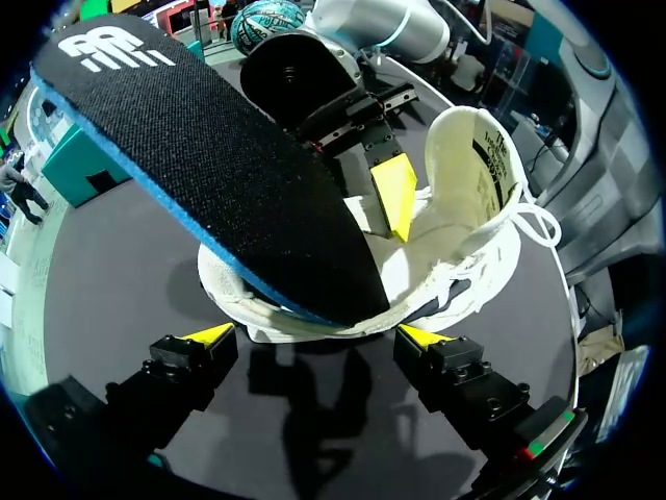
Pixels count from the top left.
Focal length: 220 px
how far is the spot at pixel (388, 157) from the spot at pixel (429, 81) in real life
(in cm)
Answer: They're about 317.5 centimetres apart.
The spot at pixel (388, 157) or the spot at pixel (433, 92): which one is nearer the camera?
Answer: Going with the spot at pixel (388, 157).
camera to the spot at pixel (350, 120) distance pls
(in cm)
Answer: Approximately 13.3 centimetres.
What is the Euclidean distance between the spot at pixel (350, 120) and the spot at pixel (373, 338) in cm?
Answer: approx 17.3 centimetres
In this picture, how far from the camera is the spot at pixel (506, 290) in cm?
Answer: Estimated at 20.1 centimetres.
